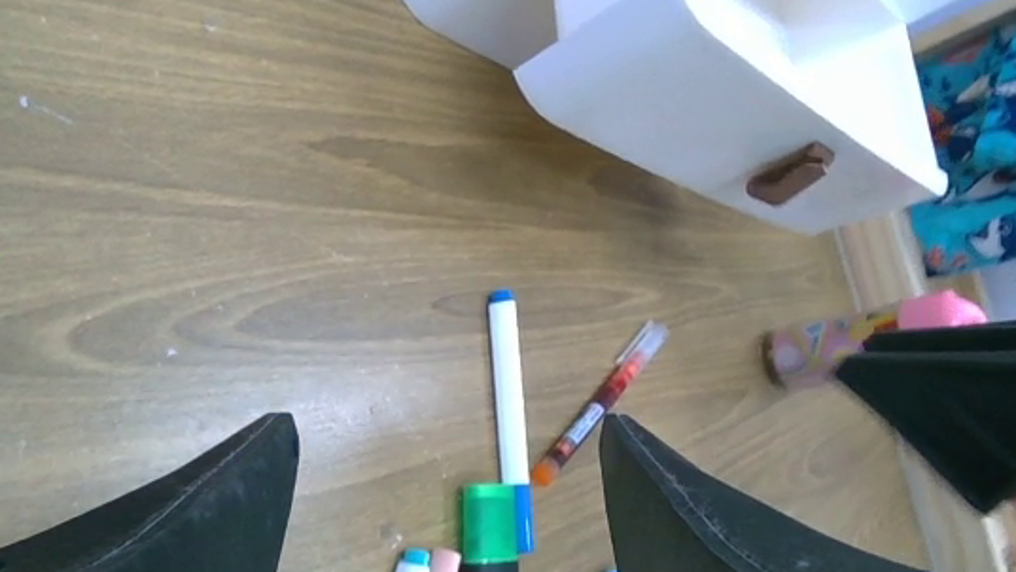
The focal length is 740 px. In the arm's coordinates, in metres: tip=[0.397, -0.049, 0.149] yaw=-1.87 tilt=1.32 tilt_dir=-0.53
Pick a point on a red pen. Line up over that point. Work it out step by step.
Red pen: pixel (648, 341)
Going straight down, the gripper lands at: (186, 505)
Offset right in the image ~ 0.251 m
Offset up in the image ~ 0.115 m
Image right, in the arm's axes = (cos(yaw), sin(yaw)) = (cos(-1.87), sin(-1.87)) = (-0.295, -0.956)
Image up, in the arm's axes = (-sin(yaw), cos(yaw)) = (0.956, -0.295)
Move = offset right * image right + offset up * image up = 0.251 * (-0.295, -0.956) + 0.115 * (0.956, -0.295) = (0.036, -0.274) m
Target = tip + move = (0.397, -0.049) + (0.036, -0.274) = (0.433, -0.323) m
Distance to move = sqrt(0.036**2 + (-0.274)**2) = 0.276 m
Lined up already (within 0.02 m)? 0.276 >= 0.02, so no
